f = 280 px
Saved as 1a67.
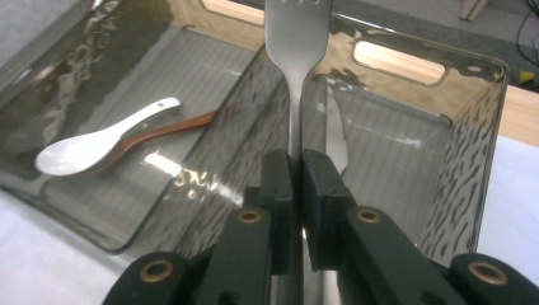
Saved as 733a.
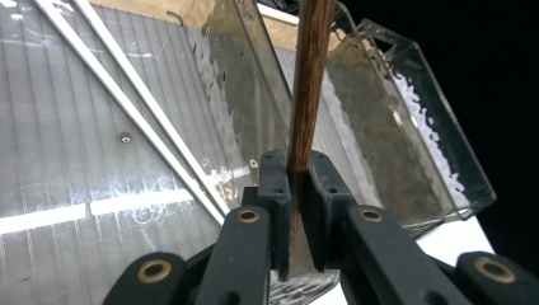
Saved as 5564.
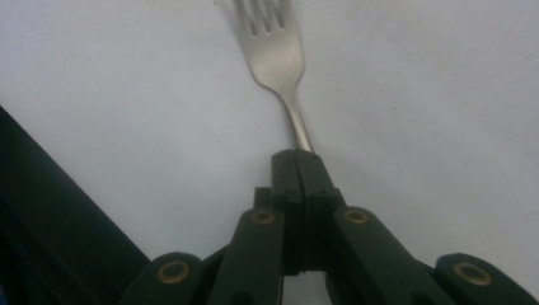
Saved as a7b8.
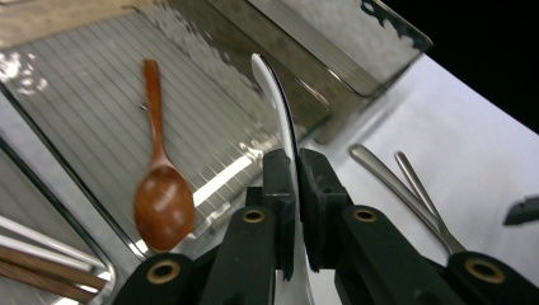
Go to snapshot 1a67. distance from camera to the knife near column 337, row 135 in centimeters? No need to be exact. I'd say 27 cm.
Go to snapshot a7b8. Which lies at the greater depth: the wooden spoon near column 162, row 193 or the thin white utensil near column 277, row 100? The wooden spoon sits farther back.
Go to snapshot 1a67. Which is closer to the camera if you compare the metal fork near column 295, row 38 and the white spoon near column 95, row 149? The metal fork, I think.
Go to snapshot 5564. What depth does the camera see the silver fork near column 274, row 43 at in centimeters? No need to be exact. Depth: 12 cm.
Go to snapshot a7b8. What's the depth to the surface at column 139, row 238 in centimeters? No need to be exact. Estimated at 19 cm.
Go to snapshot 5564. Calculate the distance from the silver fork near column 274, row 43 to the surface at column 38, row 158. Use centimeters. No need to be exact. Around 12 cm.
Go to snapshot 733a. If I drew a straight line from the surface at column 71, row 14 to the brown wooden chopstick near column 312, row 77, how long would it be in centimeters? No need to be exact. Somewhere around 22 cm.
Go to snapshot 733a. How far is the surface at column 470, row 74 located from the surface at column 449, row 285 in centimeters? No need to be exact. It's about 87 cm.
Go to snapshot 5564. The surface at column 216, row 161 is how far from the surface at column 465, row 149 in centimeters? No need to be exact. Approximately 10 cm.
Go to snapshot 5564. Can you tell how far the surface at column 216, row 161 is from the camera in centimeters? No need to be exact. The depth is 11 cm.
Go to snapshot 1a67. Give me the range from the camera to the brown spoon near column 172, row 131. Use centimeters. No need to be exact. It's 27 cm away.
